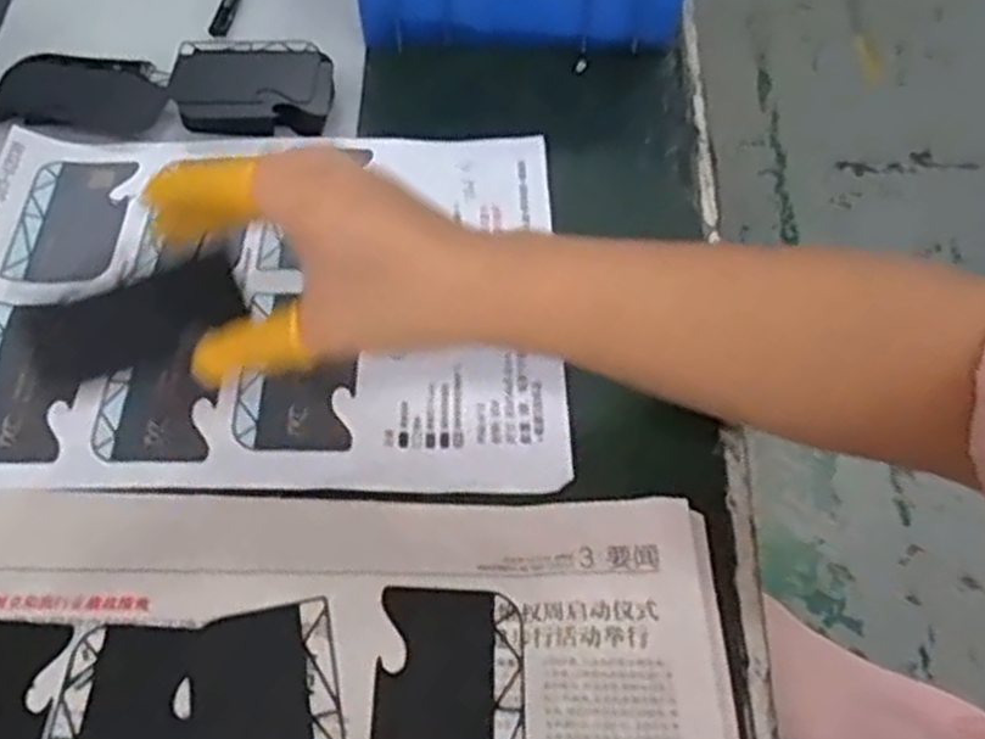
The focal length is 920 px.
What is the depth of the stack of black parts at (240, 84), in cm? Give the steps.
Opposite edges: (167, 88), (334, 87)
Physical size ≈ 9.5 cm
Size in pixels = sqrt((334 - 167)^2 + (88 - 87)^2) = 167 px
Depth = focal length * physical size / size in pixels = 920 * 9.5 / 167 = 52.3 cm
